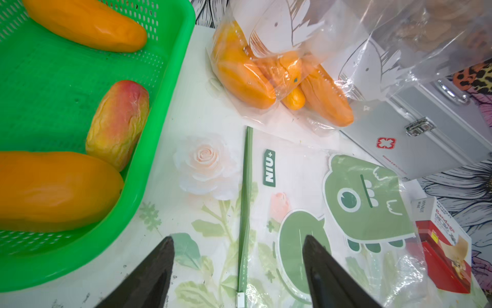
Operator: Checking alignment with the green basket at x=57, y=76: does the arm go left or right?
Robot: left
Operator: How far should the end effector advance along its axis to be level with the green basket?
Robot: 206 mm
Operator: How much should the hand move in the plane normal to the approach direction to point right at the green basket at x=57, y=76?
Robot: 267 mm to the left, 63 mm up
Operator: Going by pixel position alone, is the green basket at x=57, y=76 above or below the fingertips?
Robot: above
